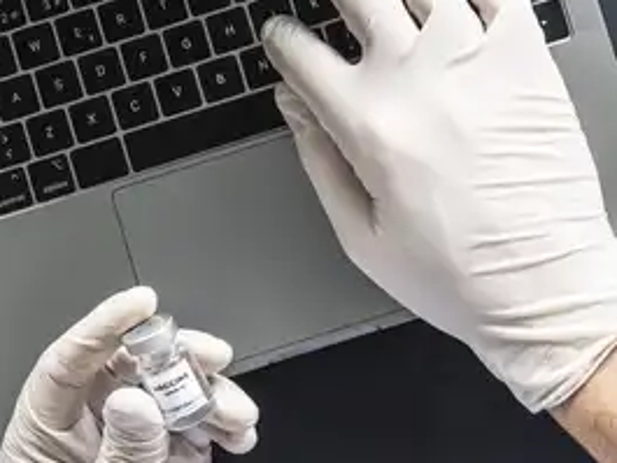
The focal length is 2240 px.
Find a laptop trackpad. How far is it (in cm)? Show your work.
Pixel: (245, 254)
Endpoints: (126, 187), (371, 324)
Apparent size = sqrt((371 - 126)**2 + (324 - 187)**2) = 281 px
Physical size ~ 11.8 cm
Distance = focal length * physical size / apparent size = 2240 * 11.8 / 281 = 94.1 cm
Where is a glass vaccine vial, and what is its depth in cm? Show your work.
Pixel: (168, 373)
Endpoints: (140, 322), (194, 424)
Apparent size = sqrt((194 - 140)**2 + (424 - 322)**2) = 115 px
Physical size ~ 4.5 cm
Distance = focal length * physical size / apparent size = 2240 * 4.5 / 115 = 87.7 cm
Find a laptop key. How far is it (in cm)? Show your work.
Pixel: (203, 131)
Endpoints: (129, 154), (275, 108)
Apparent size = sqrt((275 - 129)**2 + (154 - 108)**2) = 153 px
Physical size ~ 6.5 cm
Distance = focal length * physical size / apparent size = 2240 * 6.5 / 153 = 95.2 cm
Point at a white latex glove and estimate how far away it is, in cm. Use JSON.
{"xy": [459, 164], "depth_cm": 92.7}
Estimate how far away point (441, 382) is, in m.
0.969
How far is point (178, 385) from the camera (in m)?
0.877
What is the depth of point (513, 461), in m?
0.965
